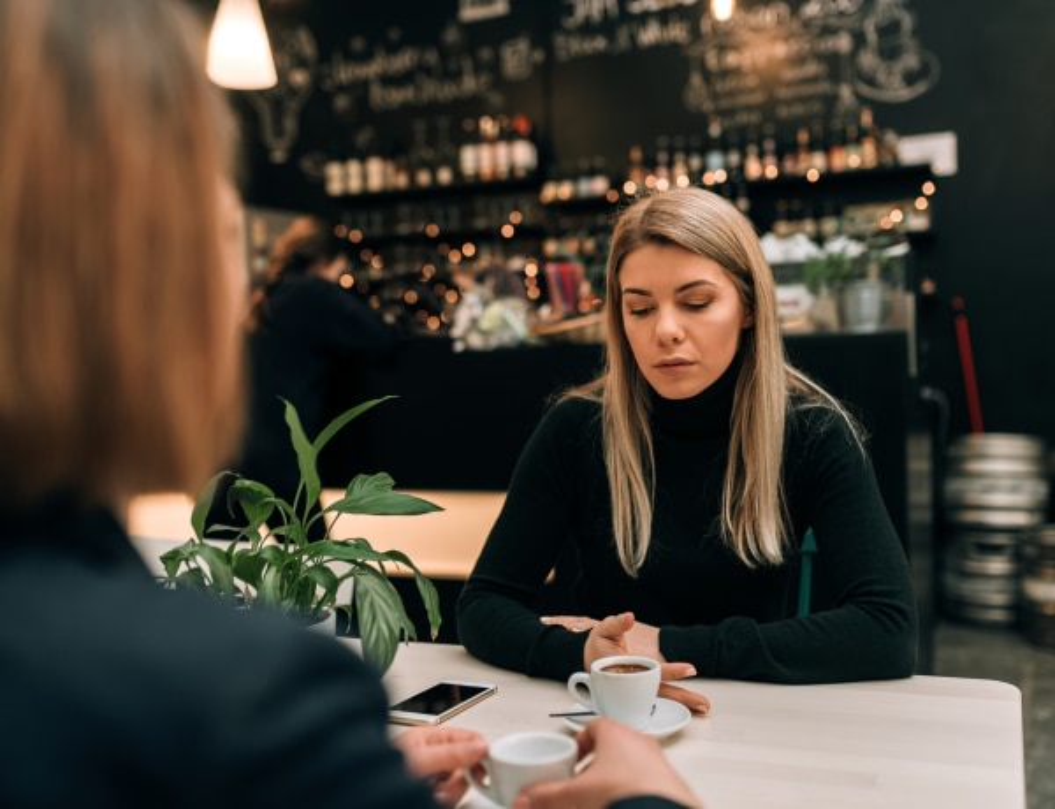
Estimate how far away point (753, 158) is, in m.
5.61
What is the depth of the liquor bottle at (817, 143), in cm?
553.5
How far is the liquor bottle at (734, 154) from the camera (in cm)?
560.5
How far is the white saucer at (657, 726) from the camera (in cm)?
115.4
